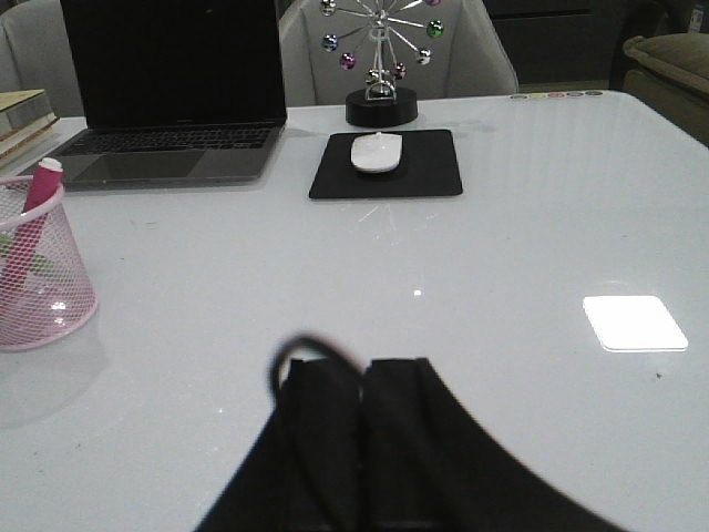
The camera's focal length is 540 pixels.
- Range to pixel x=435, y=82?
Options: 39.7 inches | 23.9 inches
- 39.7 inches
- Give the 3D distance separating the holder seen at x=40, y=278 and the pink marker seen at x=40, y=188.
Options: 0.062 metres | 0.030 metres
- 0.062 metres
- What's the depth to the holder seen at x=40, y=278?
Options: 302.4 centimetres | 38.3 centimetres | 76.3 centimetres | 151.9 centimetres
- 38.3 centimetres
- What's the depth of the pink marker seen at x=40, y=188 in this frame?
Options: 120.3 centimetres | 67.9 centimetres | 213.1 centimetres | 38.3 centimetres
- 38.3 centimetres
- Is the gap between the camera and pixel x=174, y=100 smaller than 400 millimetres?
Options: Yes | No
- No
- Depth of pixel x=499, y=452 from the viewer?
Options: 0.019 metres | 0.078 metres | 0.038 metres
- 0.078 metres
